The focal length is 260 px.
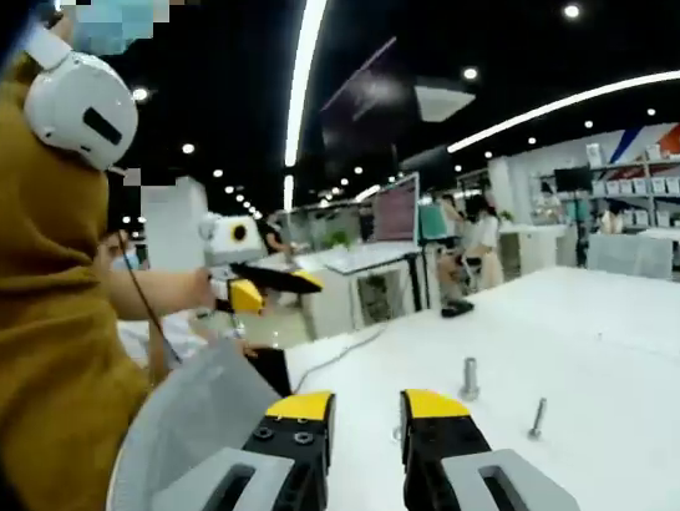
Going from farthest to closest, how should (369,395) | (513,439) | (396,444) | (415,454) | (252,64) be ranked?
(252,64) > (369,395) > (396,444) > (513,439) > (415,454)

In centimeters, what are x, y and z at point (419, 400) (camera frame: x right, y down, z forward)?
(3.1, 5.8, 9.2)

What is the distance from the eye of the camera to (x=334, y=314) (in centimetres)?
232.6

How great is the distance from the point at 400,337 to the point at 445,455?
49.5cm

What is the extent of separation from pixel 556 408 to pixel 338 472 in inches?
10.55

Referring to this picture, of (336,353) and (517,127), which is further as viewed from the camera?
(517,127)

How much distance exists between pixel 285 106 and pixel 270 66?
675mm

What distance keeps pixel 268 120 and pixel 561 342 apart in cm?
297.8

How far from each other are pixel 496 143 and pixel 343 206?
258.7 centimetres

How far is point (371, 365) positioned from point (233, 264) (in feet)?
0.965

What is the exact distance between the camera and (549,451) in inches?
5.59

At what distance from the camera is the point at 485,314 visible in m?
0.513

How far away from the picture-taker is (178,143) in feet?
8.103

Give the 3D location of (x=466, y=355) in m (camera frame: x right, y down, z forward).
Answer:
(0.211, 0.166, 0.384)

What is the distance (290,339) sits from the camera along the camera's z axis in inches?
104.55

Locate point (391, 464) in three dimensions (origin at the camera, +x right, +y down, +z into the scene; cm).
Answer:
(5.2, 22.2, 21.4)

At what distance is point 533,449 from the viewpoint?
15.7 centimetres

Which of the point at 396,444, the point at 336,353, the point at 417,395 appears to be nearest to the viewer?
the point at 417,395

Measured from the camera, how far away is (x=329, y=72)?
1.719 metres

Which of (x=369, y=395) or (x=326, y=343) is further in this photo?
(x=326, y=343)

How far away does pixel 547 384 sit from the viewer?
0.779 ft

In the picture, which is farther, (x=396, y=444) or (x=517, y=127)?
(x=517, y=127)

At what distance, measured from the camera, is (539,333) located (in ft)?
1.182
